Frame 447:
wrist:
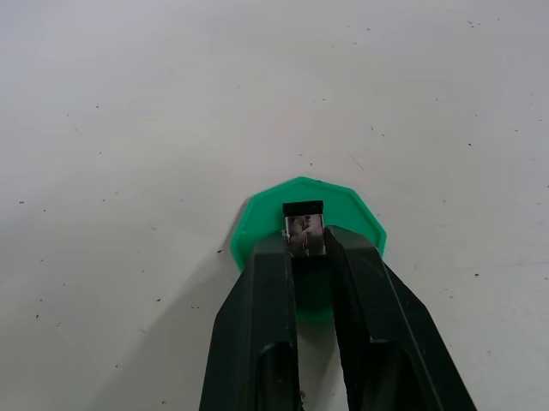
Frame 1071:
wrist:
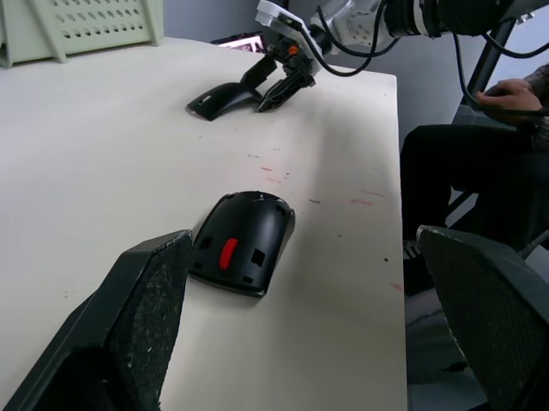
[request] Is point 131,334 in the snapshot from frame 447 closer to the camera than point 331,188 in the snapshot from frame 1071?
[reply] yep
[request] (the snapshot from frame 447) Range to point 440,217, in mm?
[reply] 112 mm
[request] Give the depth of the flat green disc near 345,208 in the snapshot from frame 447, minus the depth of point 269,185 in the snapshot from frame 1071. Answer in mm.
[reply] -209 mm
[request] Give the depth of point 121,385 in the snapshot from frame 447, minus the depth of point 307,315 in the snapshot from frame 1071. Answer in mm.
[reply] -115 mm
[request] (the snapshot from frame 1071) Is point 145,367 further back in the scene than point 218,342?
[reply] nope
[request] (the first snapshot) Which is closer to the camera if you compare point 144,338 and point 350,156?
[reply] point 144,338
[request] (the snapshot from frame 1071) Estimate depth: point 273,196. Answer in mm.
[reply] 268 mm
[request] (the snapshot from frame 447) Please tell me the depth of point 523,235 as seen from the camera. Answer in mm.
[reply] 109 mm
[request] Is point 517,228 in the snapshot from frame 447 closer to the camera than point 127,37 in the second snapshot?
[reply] yep
